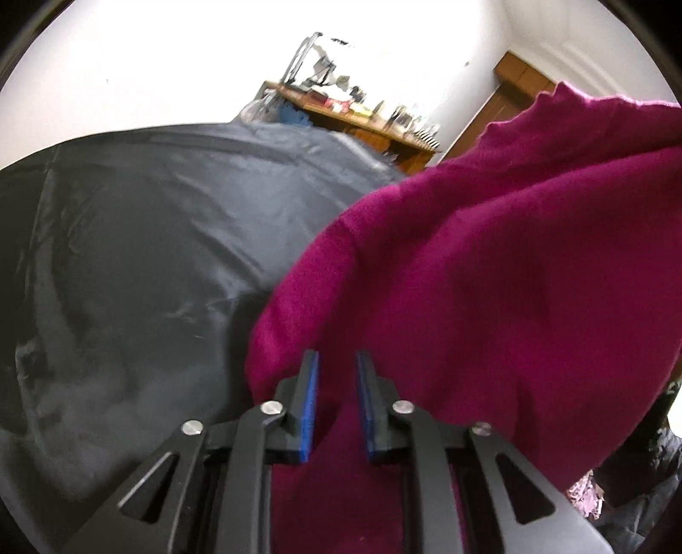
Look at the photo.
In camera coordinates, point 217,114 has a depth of 116.5 centimetres.
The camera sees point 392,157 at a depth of 206.0 centimetres.
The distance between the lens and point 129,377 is 11.9 centimetres.
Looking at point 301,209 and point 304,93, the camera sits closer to point 301,209.
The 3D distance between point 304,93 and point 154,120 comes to 88.1 centimetres.
